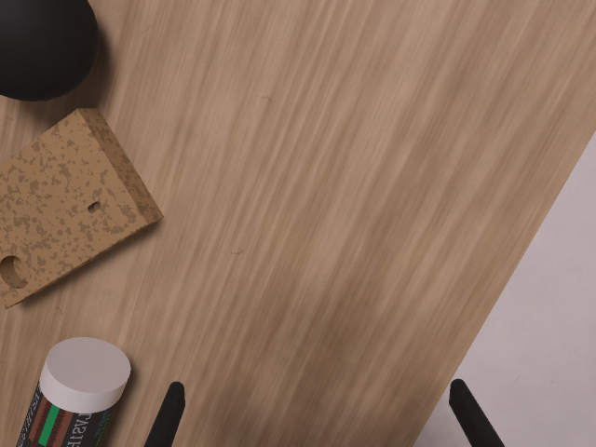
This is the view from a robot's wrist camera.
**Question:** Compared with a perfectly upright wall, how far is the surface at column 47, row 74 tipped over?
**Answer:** 26 degrees

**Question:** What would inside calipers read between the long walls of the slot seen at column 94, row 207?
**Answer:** 0.4 cm

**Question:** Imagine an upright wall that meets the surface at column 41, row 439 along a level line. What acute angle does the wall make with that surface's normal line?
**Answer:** 4 degrees

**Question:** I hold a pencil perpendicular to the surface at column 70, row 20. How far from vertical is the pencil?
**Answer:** 76 degrees

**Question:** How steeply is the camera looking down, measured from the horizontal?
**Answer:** 72 degrees

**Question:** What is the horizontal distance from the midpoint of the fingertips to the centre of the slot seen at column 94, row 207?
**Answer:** 14.5 cm

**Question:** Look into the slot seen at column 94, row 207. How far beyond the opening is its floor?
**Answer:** 0.6 cm

